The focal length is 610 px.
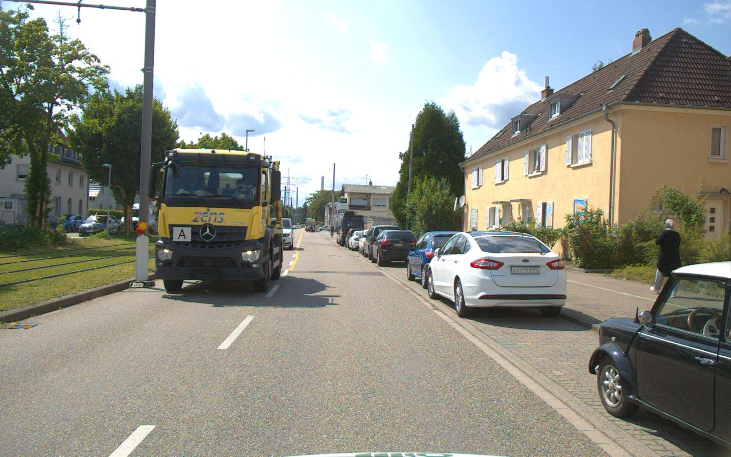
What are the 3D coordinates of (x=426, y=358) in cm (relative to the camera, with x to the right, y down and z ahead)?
(66, 153, 741)

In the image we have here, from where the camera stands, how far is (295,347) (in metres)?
7.90

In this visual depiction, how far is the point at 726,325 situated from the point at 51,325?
8.94 meters

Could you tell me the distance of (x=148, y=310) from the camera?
11.2 meters

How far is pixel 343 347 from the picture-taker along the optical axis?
804 centimetres

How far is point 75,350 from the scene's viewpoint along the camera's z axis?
749cm

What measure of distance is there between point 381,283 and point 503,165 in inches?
983

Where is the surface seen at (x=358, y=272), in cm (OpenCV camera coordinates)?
(-45, 157, 2121)

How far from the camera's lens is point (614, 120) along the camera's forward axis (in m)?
24.8

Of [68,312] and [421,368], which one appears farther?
[68,312]

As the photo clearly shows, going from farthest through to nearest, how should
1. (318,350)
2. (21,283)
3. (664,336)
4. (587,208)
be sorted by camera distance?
(587,208) > (21,283) > (318,350) > (664,336)

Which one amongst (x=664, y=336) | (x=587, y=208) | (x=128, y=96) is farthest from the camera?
(x=128, y=96)

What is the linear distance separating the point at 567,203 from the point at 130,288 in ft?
68.7

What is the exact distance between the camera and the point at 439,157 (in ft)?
196

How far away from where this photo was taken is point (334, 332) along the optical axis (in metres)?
9.05

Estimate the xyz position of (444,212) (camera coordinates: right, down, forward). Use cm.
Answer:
(600, -99, 5064)

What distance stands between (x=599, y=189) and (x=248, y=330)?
20495 millimetres

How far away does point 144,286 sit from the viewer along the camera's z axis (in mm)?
14907

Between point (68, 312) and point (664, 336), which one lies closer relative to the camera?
point (664, 336)

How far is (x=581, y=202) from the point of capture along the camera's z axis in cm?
2735

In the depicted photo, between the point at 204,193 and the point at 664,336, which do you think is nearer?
the point at 664,336

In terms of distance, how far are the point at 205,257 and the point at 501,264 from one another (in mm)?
6894

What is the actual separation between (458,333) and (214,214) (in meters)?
6.87
